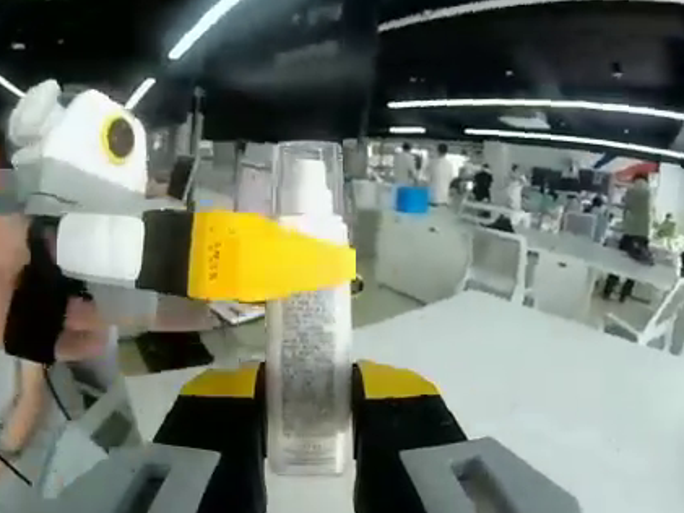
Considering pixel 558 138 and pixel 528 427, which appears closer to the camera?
pixel 528 427

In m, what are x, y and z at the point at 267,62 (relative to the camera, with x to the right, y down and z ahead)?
(-0.166, -0.440, 0.679)

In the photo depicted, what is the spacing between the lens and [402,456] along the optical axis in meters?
0.064

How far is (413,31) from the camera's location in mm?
3125

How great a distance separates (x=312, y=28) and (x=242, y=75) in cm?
25.9

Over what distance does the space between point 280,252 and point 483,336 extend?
0.917 meters

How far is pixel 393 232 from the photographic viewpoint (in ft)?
10.464

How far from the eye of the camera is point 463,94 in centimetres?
460.2

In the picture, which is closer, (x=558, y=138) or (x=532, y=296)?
(x=532, y=296)

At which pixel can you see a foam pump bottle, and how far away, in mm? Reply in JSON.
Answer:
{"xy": [309, 343], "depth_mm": 110}

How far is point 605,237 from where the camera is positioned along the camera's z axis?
336.1 centimetres

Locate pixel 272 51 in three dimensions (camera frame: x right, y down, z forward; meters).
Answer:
(-0.152, -0.461, 0.663)

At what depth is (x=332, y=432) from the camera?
105mm

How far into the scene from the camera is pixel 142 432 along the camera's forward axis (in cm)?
40.2

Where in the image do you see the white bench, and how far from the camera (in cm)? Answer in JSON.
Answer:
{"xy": [577, 374], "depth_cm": 66.8}

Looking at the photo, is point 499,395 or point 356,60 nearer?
point 356,60

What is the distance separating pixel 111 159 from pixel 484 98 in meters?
5.445

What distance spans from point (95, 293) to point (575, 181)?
5.667 m

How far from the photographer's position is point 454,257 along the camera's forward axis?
8.535ft
